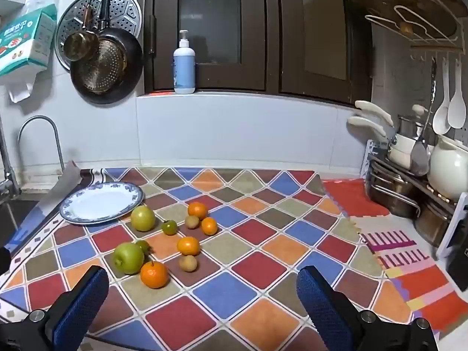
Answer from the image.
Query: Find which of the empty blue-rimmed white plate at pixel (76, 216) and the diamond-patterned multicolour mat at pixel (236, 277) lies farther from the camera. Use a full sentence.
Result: In this photo, of the empty blue-rimmed white plate at pixel (76, 216) and the diamond-patterned multicolour mat at pixel (236, 277), the more distant one is the empty blue-rimmed white plate.
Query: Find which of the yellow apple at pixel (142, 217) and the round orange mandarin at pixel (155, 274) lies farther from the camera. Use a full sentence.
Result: In this photo, of the yellow apple at pixel (142, 217) and the round orange mandarin at pixel (155, 274), the more distant one is the yellow apple.
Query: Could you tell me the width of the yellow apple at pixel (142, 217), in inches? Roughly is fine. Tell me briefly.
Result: The yellow apple at pixel (142, 217) measures 2 inches across.
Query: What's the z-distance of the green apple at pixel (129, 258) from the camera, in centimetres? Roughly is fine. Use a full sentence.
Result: Seen from the camera, the green apple at pixel (129, 258) lies at a depth of 32 centimetres.
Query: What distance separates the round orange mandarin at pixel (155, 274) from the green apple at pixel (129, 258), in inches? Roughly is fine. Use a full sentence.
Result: A straight line from the round orange mandarin at pixel (155, 274) to the green apple at pixel (129, 258) would be 2 inches long.
